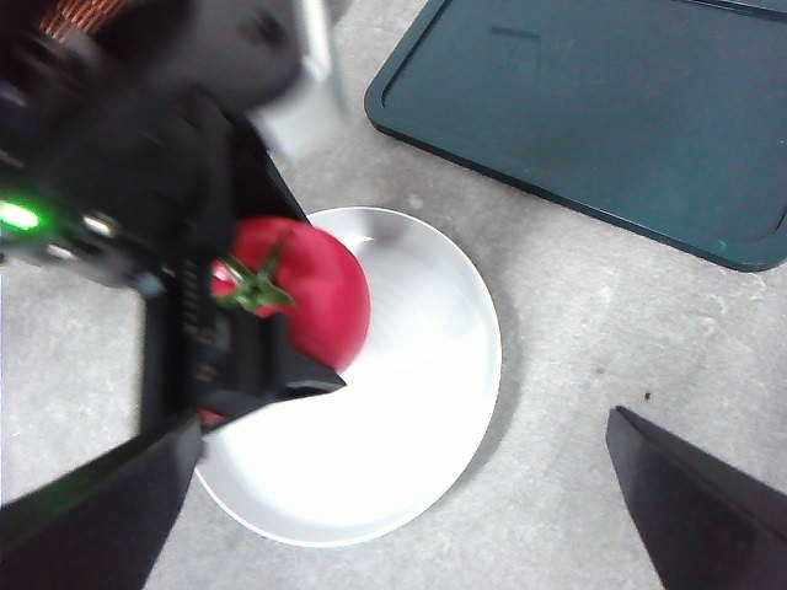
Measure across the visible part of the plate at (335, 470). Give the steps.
Real size ≈ 17.5 cm
Opposite edges: (294, 543), (440, 234)
Size in the image = √((440 - 294)² + (543 - 234)²) = 342 px
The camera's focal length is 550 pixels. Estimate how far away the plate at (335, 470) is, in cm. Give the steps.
Depth = focal length × real size / size in the image = 550 × 17.5 / 342 = 28.1 cm
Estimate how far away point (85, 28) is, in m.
0.121
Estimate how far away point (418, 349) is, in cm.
30.3
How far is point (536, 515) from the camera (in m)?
0.263
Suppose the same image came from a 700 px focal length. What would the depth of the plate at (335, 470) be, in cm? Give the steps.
Depth = focal length × real size / size in the image = 700 × 17.5 / 342 = 35.8 cm
